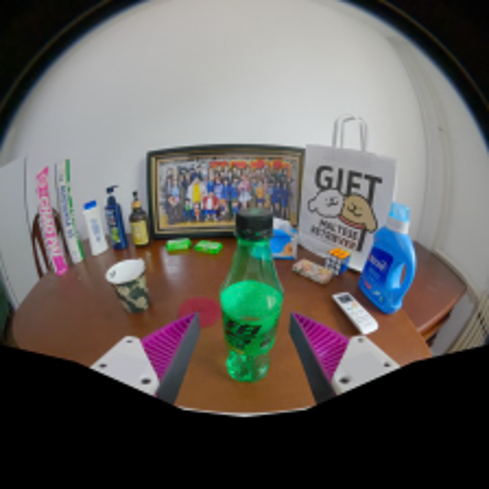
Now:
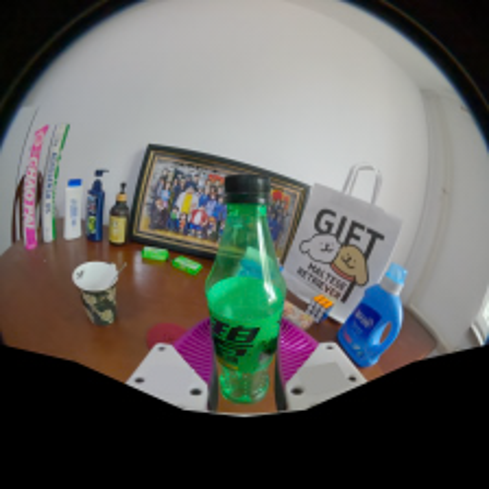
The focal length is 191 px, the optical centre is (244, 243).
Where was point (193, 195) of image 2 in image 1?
[200, 184]
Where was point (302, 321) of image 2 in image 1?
[321, 276]
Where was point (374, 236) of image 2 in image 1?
[372, 181]
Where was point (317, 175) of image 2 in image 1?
[309, 136]
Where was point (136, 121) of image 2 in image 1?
[130, 135]
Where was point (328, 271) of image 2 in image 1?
[338, 224]
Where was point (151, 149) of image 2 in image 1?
[152, 155]
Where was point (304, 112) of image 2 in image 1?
[281, 83]
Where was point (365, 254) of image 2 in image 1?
[368, 200]
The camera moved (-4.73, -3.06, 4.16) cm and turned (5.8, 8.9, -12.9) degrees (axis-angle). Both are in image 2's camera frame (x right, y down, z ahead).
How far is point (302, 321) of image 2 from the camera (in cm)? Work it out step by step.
Match in image 1: (321, 276)
Lens distortion: too large to triangulate
Depth by eye ≈ 43.4 cm
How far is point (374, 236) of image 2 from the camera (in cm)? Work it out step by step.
Match in image 1: (372, 181)
Lens distortion: too large to triangulate
Depth by eye ≈ 42.1 cm
